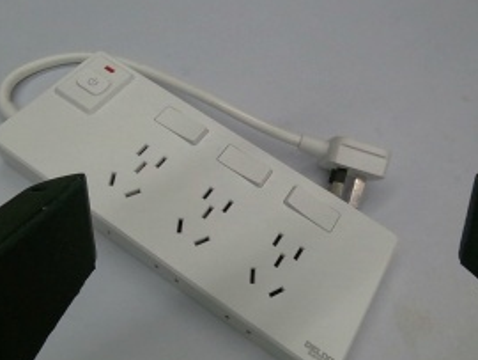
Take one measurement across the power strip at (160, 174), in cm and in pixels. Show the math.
Real span ≈ 21.2 cm
Opposite edges: (44, 93), (364, 316)
Span in the image = √((364 − 44)² + (316 − 93)²) = 390 px
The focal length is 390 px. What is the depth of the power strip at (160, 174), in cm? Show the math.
Depth = focal length × real span ÷ span in the image = 390 × 21.2 ÷ 390 = 21.2 cm
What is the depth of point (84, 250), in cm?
8.5
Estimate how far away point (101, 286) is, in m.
0.199
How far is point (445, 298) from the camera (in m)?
0.222
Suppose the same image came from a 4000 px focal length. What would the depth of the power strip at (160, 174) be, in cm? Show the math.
Depth = focal length × real span ÷ span in the image = 4000 × 21.2 ÷ 390 = 217.4 cm
